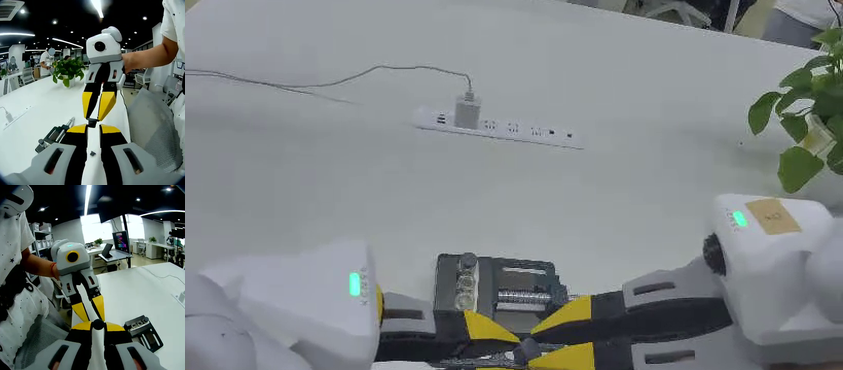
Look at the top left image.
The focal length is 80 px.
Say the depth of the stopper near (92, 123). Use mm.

122

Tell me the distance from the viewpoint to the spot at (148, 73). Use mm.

1917

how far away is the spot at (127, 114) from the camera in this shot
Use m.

0.421

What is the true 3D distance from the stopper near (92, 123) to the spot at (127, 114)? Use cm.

36.7

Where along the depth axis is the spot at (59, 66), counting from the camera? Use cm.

68.3

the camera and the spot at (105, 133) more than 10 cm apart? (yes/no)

No

